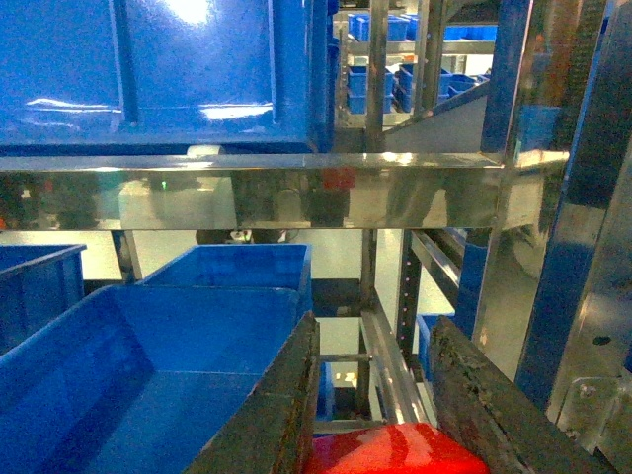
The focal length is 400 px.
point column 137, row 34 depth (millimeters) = 259
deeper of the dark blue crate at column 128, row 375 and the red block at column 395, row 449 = dark blue crate
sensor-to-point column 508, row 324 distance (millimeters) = 267
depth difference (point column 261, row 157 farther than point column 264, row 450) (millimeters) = 186
